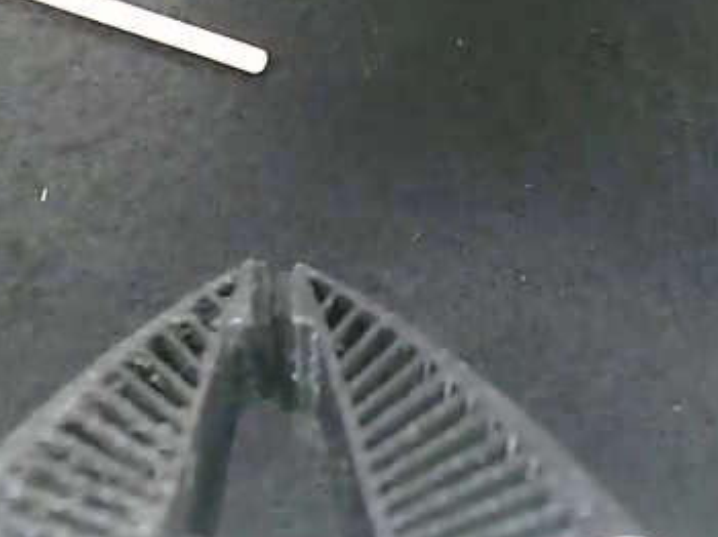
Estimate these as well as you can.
| the table near <628, 103> to the surface at <589, 415> dist (centimeters) | 7.2 |
| more distant: the surface at <204, 396> or the surface at <606, 146> | surface at <606, 146> |
| depth to the surface at <78, 85> (centimeters) | 19.6 |
| the surface at <589, 415> camera depth (centimeters) | 19.4 |
| the table near <628, 103> z-depth (centimeters) | 21.2 |
| camera-to-surface at <142, 134> distance (centimeters) | 19.5 |
| distance from the surface at <142, 134> to the surface at <204, 396> (centimeters) | 10.4 |
| the surface at <271, 109> distance from lens (centimeters) | 20.0 |
